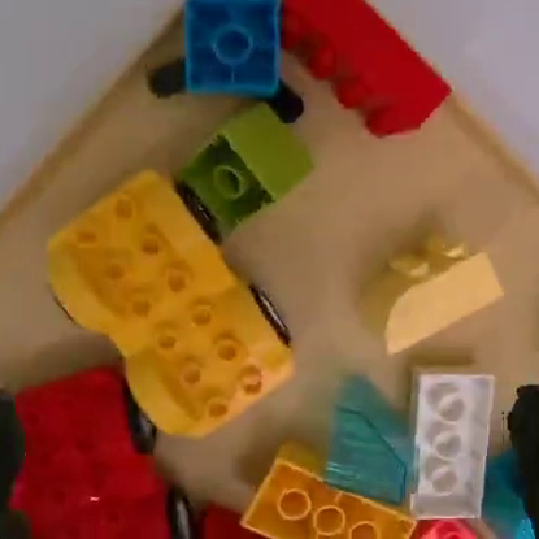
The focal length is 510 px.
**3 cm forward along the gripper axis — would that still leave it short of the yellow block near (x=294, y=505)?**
yes

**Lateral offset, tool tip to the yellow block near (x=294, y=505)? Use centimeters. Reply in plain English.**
My estimate is 1.1 cm right.

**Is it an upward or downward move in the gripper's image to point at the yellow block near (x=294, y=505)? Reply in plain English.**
Down, in the camera frame.

